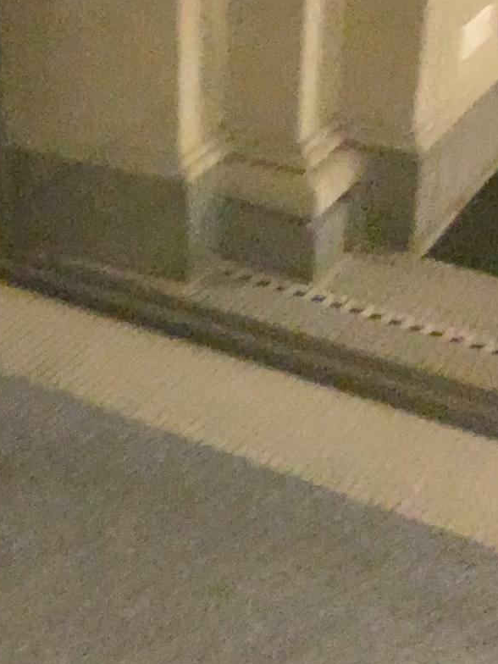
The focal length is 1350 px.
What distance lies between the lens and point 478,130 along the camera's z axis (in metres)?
3.24

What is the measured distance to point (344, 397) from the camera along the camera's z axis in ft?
8.15

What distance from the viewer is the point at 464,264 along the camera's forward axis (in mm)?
2939

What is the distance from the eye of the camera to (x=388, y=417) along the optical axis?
2.44m

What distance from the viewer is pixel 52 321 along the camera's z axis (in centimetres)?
267

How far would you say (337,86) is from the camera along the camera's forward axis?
109 inches

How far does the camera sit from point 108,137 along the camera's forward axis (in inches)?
109

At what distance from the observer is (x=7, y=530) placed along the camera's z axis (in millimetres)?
2146

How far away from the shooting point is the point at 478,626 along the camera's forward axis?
79.1 inches
